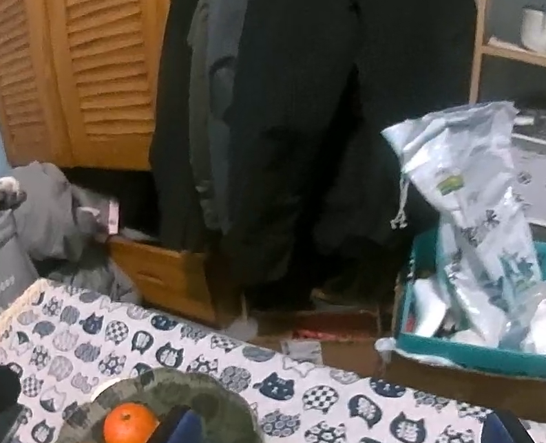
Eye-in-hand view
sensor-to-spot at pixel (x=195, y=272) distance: 96.3 cm
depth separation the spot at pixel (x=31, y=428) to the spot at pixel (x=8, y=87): 57.0 cm
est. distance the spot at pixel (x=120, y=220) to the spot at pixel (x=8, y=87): 53.6 cm
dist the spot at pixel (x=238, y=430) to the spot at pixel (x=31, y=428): 28.9 cm
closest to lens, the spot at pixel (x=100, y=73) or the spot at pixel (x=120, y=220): the spot at pixel (x=100, y=73)
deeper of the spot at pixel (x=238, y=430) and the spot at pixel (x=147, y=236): the spot at pixel (x=147, y=236)
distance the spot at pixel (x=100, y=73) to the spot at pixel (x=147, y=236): 43.0 cm
